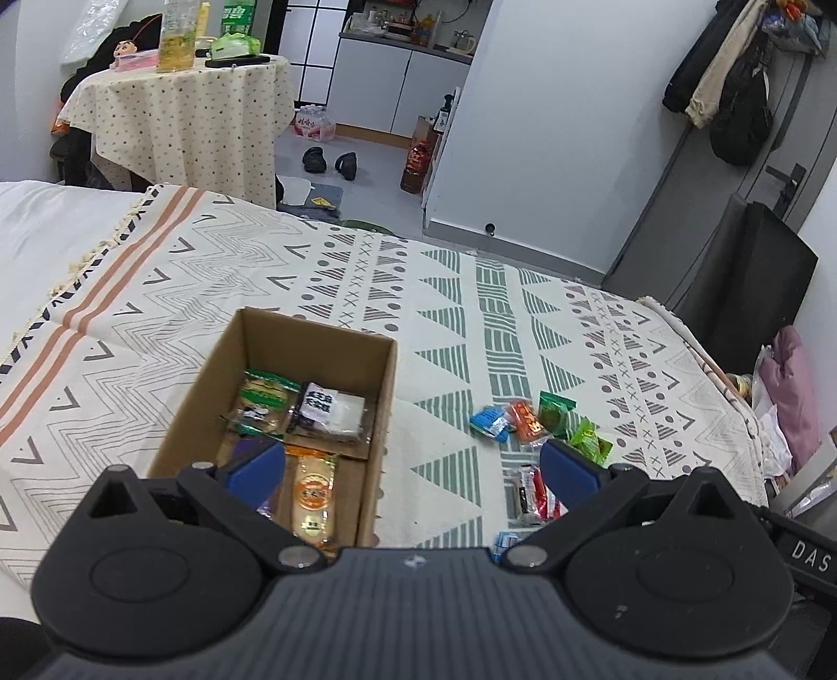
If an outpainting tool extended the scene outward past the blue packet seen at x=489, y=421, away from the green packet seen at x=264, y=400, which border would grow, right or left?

Right.

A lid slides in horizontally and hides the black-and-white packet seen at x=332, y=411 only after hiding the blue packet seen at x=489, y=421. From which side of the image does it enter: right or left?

Right.

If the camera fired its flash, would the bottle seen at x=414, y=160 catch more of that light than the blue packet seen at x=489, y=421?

No.

